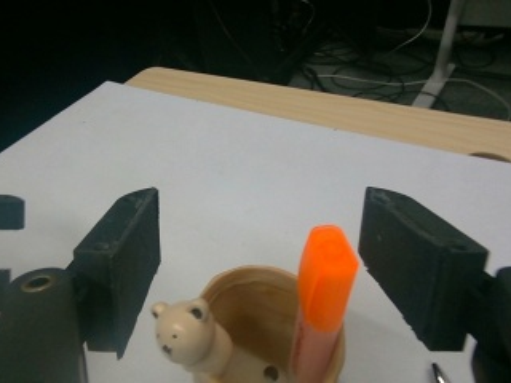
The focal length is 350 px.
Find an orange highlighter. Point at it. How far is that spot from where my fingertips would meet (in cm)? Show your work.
Where the fingertips would meet: pixel (256, 217), depth ≈ 11.2 cm
Orange highlighter: pixel (329, 264), depth ≈ 12.4 cm
Forward = object depth − fingertip depth = 12.4 − 11.2 = 1.2 cm
Right of the fingertips ≈ 2.7 cm
Down from the fingertips ≈ 1.8 cm
Straight-line distance = √(forward² + right² + down²) = √(1.2² + 2.7² + 1.8²) = 3.5 cm
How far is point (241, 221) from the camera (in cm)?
31.3
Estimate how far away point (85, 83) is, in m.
1.216
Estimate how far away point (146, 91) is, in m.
0.522
